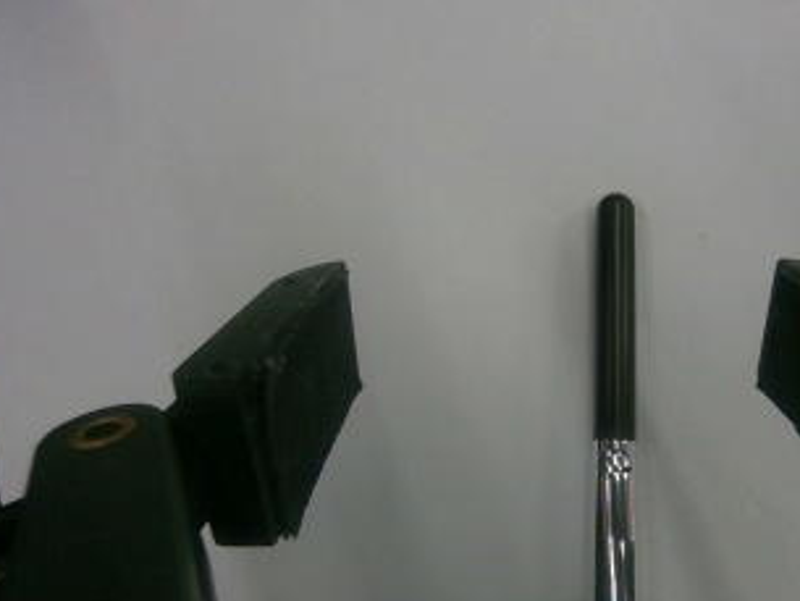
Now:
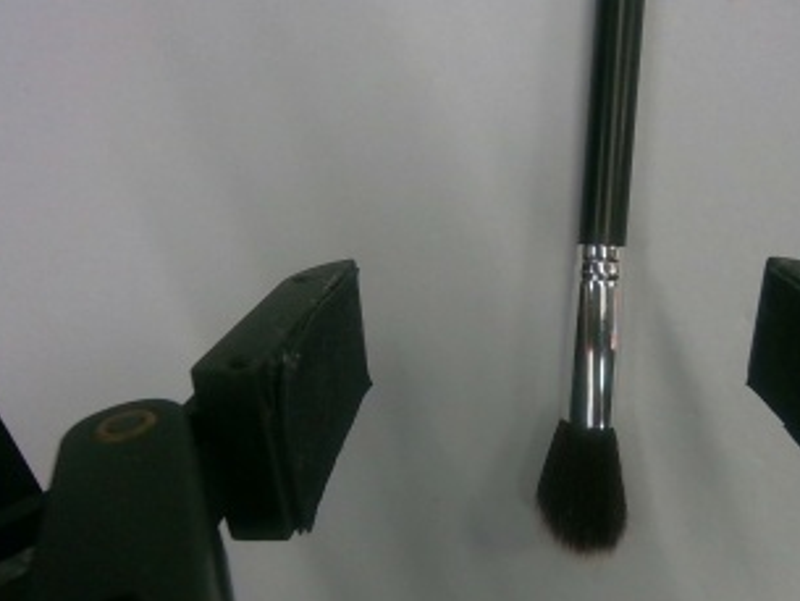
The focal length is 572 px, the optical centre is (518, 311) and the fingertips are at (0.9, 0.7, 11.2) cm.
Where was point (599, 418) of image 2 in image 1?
out of view
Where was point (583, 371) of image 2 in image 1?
[605, 562]
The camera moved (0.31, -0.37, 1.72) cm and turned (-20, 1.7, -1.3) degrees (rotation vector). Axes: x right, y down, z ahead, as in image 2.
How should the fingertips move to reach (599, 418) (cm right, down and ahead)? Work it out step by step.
Match in image 1: out of view, so can't triangulate
Depth by eye ≈ 14.4 cm
Right of the camera = (x - centre x) · depth / focal length = (599 - 518) · 14.4 / 572 = 2.0 cm
Down from the camera = (y - centre y) · depth / focal length = (418 - 311) · 14.4 / 572 = 2.7 cm
Offset = (right, down, depth) - fingertips = (2.0, 2.7, 14.4) - (0.9, 0.7, 11.2) = (1.1, 2.0, 3.2) cm
Between the fingers? no
